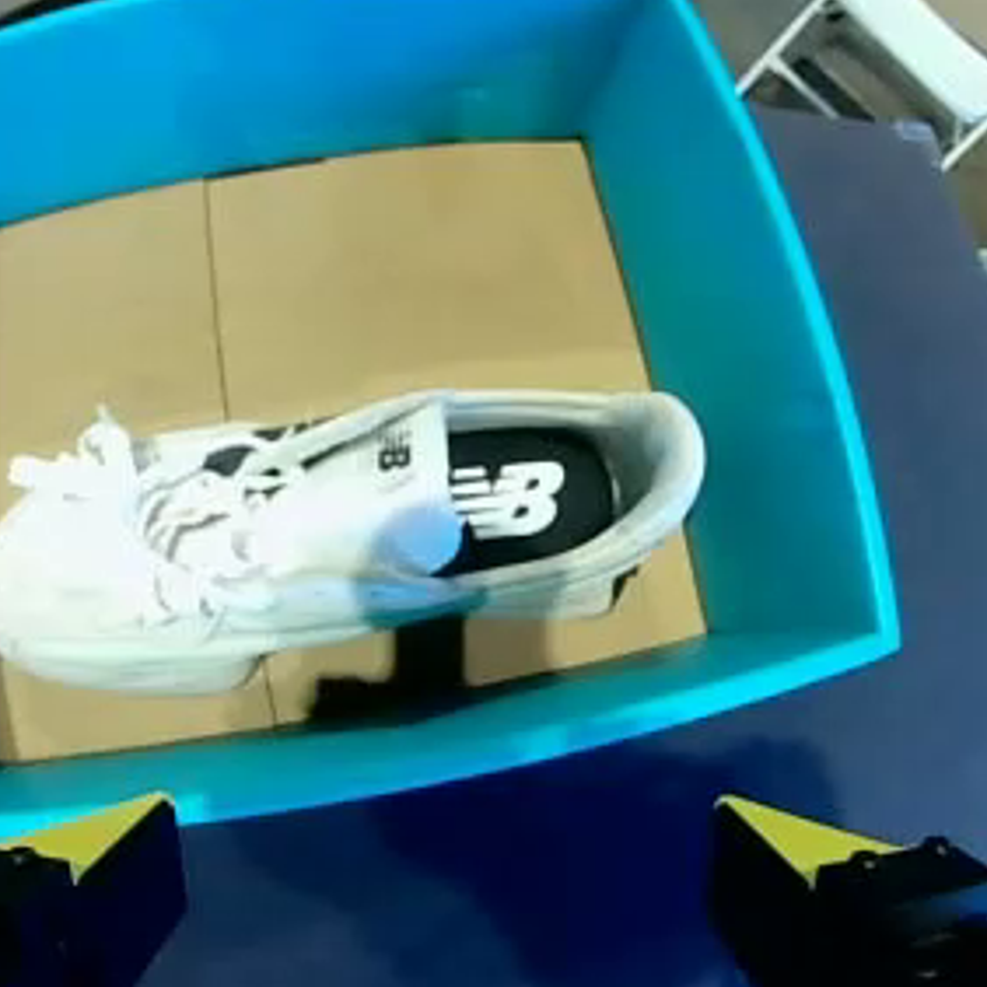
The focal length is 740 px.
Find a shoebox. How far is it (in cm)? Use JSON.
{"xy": [201, 82], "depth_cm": 27.2}
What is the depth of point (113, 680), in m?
0.263
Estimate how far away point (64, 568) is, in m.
0.244
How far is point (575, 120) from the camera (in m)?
0.358
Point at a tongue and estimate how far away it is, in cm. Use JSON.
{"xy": [372, 505], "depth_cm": 22.3}
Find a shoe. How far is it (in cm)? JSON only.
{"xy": [155, 565], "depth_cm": 23.6}
